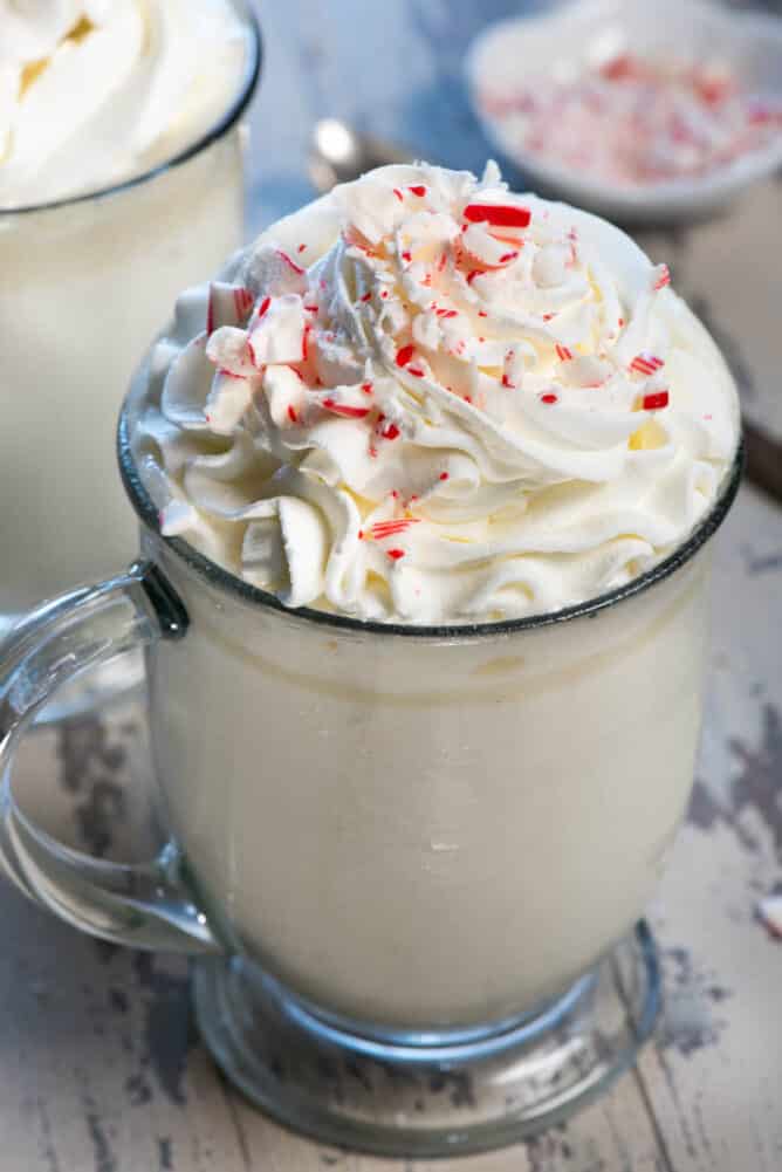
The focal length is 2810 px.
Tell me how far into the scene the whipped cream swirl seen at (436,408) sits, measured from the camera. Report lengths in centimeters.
Around 36.6 cm
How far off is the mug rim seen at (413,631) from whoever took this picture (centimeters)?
Around 35.9 cm
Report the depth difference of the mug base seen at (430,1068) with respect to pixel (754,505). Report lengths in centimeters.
Around -10.7 cm
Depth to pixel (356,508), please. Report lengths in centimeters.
Around 36.7 cm
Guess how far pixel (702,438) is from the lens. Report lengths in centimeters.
Around 38.0 cm
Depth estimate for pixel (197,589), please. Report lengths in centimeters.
Around 37.8 cm
